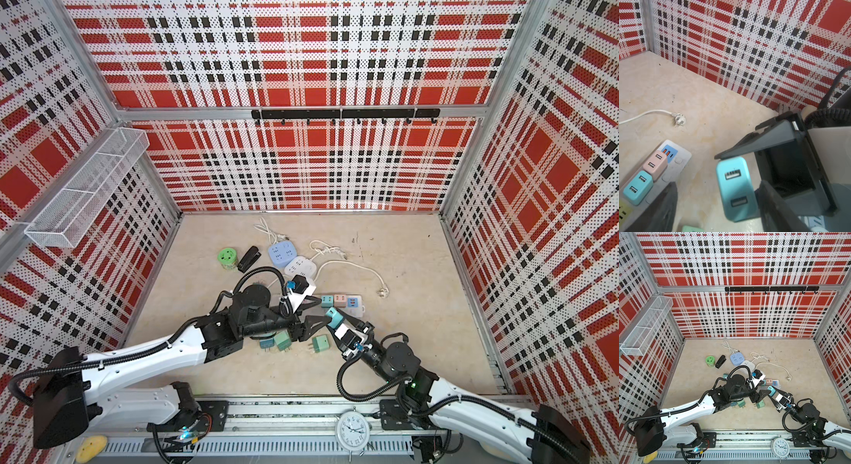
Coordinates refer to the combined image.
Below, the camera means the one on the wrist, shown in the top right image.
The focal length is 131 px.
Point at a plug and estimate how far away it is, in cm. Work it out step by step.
Pixel: (736, 188)
Opposite edges: (720, 193), (752, 185)
Size in the image = √((752 - 720)² + (193 - 185)²) = 33 px
Physical size ≈ 2.5 cm
Depth = focal length · physical size / size in the image = 131 · 2.5 / 33 = 9.9 cm
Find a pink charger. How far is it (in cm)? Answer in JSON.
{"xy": [654, 164], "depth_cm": 24.2}
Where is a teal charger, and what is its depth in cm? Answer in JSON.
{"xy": [638, 187], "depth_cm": 21.5}
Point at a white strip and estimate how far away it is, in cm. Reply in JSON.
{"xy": [679, 160], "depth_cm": 30.3}
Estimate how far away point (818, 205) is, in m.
0.114
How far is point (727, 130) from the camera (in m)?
0.441
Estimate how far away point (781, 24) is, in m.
0.465
